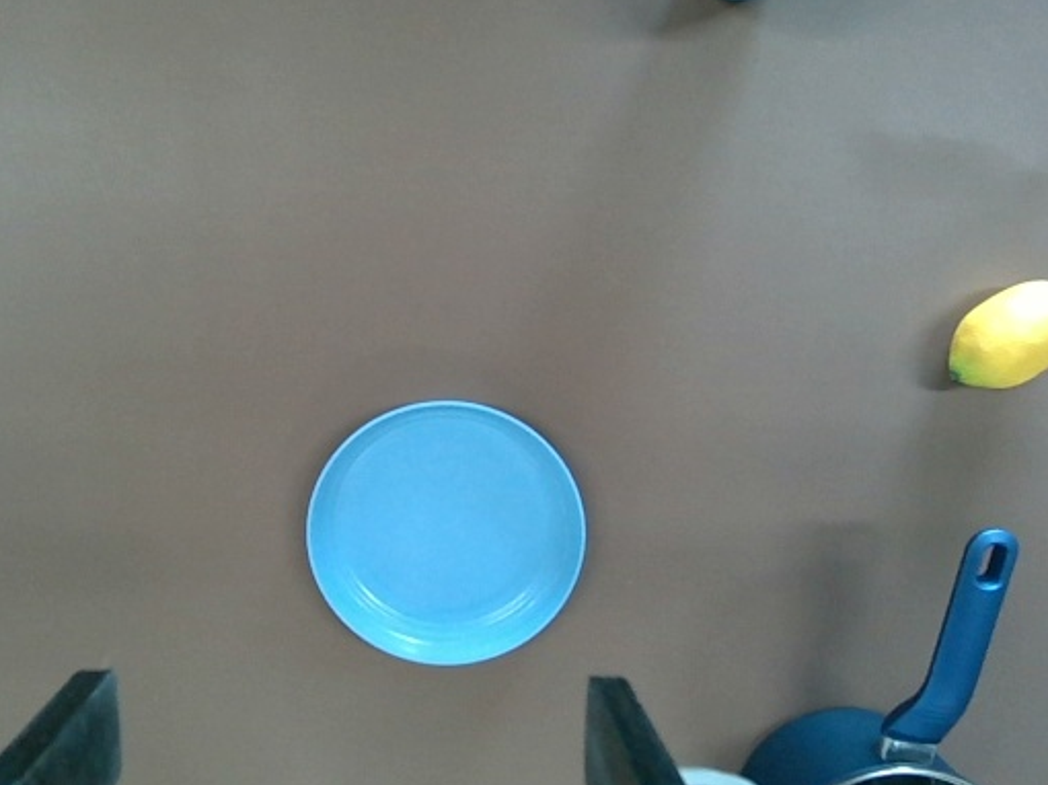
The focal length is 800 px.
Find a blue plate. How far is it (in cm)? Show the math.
Pixel: (444, 520)
Edges: (350, 438), (541, 628)
Span in pixels = sqrt((541 - 350)**2 + (628 - 438)**2) = 269 px
Actual span ~ 19.9 cm
Distance = focal length * actual span / span in pixels = 800 * 19.9 / 269 = 59.2 cm
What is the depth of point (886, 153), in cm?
52.9
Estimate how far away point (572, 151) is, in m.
0.537
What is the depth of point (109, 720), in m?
0.146
